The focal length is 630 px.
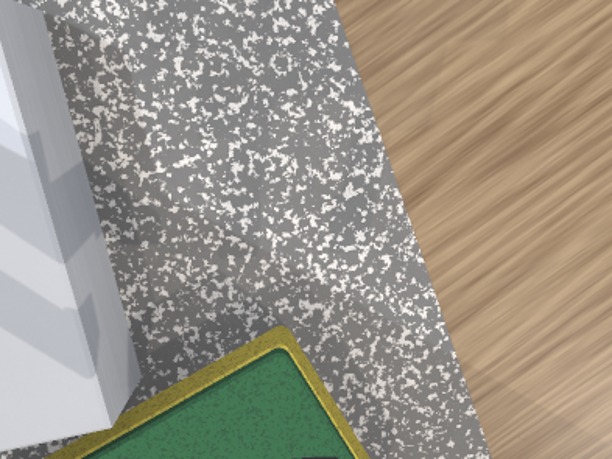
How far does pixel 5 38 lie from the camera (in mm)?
166

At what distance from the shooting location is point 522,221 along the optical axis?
21.0cm

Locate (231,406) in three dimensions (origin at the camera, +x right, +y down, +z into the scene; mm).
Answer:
(-22, 53, 192)

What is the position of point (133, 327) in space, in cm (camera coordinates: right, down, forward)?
(-5.6, 3.2, 21.5)

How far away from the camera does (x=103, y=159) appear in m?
0.204

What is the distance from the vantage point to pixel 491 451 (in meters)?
0.226

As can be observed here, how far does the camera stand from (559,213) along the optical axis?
209mm

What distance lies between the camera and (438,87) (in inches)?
7.90

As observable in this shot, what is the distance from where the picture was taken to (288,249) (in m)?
0.210

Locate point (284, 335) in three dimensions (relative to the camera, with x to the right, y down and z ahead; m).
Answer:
(-0.007, 0.034, 0.205)

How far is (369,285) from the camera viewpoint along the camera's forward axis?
8.38 inches

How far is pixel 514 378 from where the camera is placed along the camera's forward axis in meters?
0.221
